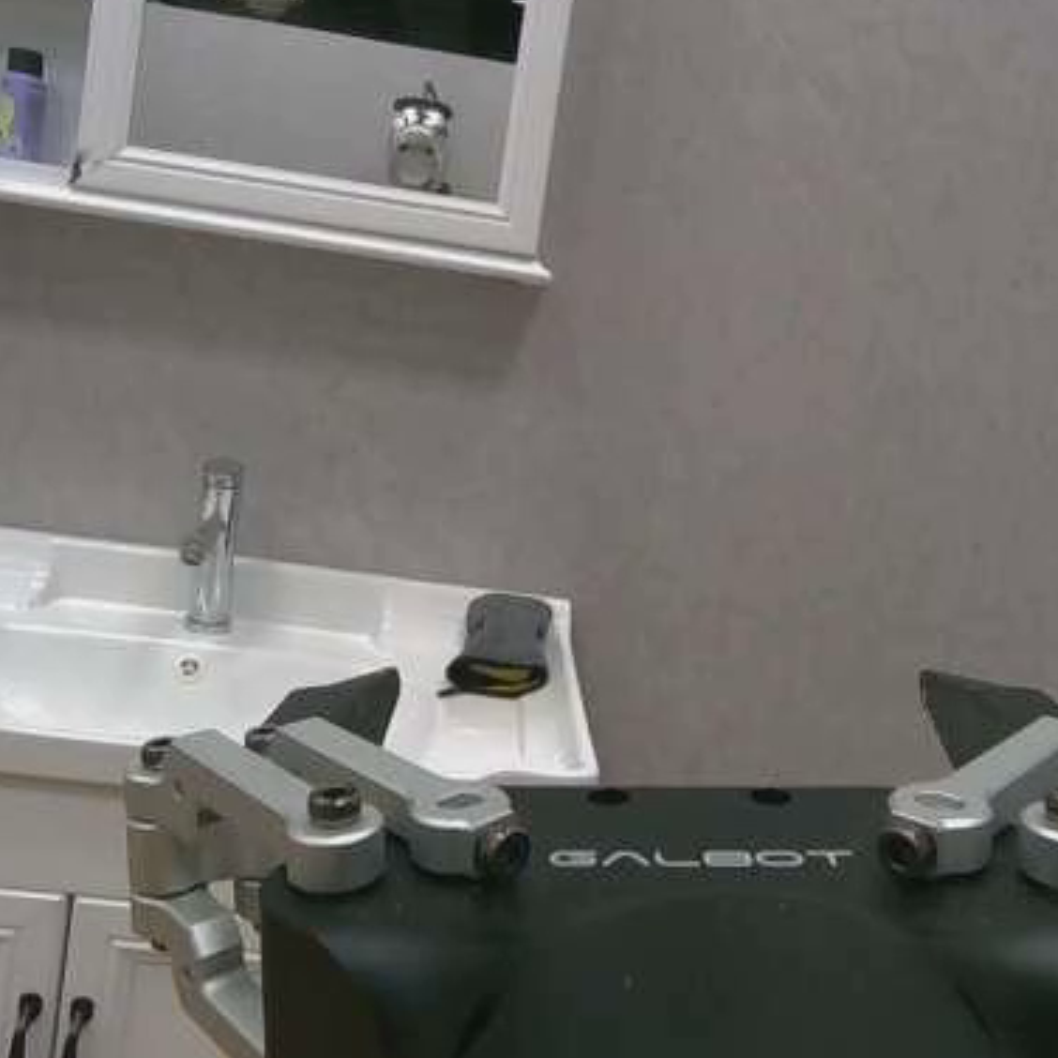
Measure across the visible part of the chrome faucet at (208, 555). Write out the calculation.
Actual size ~ 18.7 cm
Edges: (202, 632), (216, 461)
Size in the image = sqrt((216 - 202)**2 + (632 - 461)**2) = 172 px
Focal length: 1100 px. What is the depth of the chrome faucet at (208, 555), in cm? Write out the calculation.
Distance = focal length * actual size / size in the image = 1100 * 18.7 / 172 = 119.6 cm
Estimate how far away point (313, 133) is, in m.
1.130
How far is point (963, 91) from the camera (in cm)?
119.6
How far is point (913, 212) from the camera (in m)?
1.212
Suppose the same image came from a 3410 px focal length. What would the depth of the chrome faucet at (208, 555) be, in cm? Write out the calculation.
Distance = focal length * actual size / size in the image = 3410 * 18.7 / 172 = 370.7 cm
